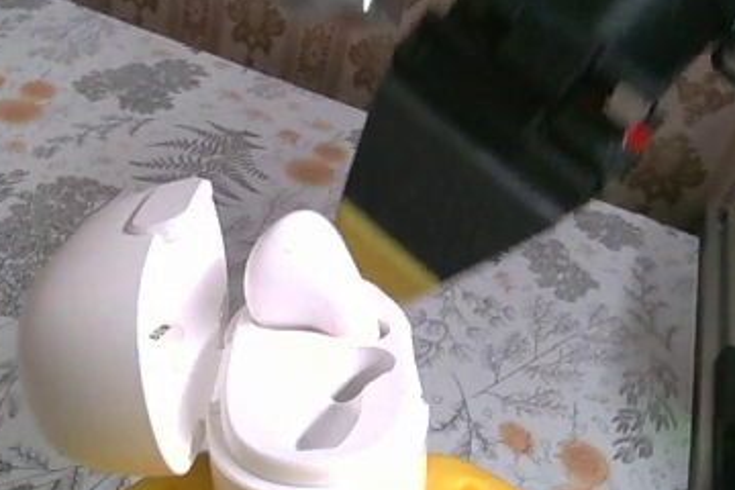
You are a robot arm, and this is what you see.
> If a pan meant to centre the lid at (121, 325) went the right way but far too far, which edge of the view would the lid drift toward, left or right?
right
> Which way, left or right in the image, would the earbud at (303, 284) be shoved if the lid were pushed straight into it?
right
